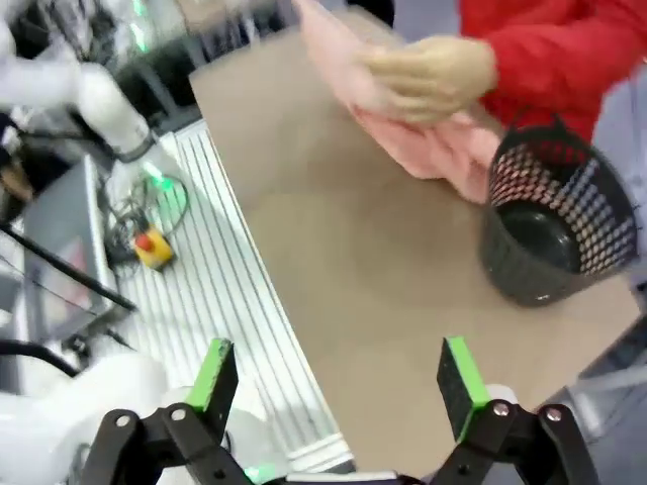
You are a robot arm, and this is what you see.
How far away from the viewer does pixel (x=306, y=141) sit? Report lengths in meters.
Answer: 0.792 m
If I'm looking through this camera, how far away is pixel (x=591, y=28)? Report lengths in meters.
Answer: 0.371 m
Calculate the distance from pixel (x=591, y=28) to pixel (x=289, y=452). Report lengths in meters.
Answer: 0.927 m
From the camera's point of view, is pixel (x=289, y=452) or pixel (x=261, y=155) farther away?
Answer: pixel (x=261, y=155)
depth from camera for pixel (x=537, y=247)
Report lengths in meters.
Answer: 0.594 m
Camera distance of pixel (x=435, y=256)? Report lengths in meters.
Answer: 0.628 m
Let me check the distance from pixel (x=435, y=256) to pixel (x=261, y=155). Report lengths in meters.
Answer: 0.441 m
